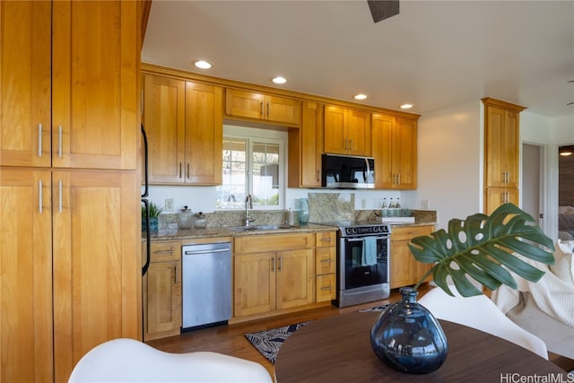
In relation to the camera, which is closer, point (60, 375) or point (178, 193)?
point (60, 375)

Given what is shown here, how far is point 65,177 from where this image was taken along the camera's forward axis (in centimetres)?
159

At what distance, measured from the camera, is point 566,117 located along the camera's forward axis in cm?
453

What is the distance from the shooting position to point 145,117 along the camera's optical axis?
9.32 feet

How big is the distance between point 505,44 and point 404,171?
7.31 feet

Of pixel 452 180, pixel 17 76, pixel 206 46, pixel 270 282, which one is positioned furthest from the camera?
pixel 452 180

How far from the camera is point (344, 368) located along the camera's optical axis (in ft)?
3.13

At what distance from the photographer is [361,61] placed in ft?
9.02

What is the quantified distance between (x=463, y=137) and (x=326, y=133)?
5.77 ft

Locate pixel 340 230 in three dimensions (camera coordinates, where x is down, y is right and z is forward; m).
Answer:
(0.44, 0.60, 3.46)

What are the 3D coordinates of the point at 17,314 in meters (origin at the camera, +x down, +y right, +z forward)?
(0.60, -1.31, 1.50)

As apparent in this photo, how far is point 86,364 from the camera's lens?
2.76 feet

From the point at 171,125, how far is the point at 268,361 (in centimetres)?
222

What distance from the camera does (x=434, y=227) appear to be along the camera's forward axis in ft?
13.8

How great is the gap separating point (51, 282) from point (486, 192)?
14.1 feet

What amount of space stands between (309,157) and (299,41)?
1537mm

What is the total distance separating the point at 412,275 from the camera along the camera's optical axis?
4070 millimetres

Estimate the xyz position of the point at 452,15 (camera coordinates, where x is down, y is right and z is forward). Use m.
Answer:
(-1.15, 1.08, 2.02)

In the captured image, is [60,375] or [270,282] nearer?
[60,375]

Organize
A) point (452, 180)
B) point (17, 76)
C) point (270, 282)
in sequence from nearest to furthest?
point (17, 76), point (270, 282), point (452, 180)

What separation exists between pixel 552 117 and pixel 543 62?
101 inches

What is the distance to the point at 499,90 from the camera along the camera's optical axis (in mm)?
3445

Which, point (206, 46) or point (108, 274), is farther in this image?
point (206, 46)
